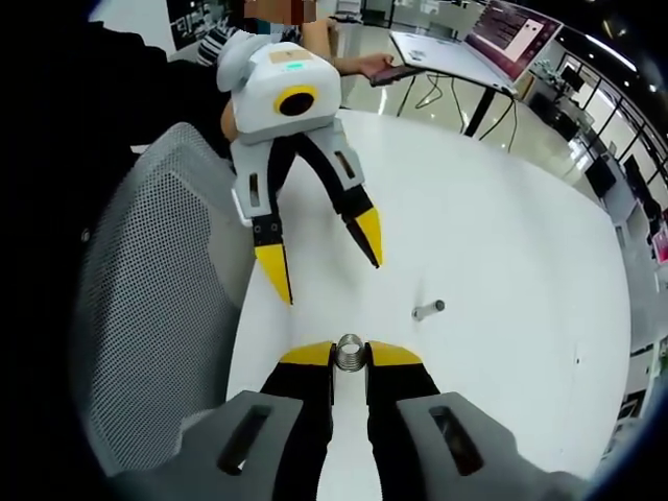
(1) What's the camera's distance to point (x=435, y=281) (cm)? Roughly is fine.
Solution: approx. 26 centimetres
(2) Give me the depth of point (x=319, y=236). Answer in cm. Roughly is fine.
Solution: approx. 28 centimetres
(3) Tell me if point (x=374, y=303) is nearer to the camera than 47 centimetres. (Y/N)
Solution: Y
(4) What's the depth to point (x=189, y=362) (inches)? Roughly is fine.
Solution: approx. 7 inches
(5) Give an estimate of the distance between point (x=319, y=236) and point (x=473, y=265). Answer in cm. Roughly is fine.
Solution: approx. 21 centimetres
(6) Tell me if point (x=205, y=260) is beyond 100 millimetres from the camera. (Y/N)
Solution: Y
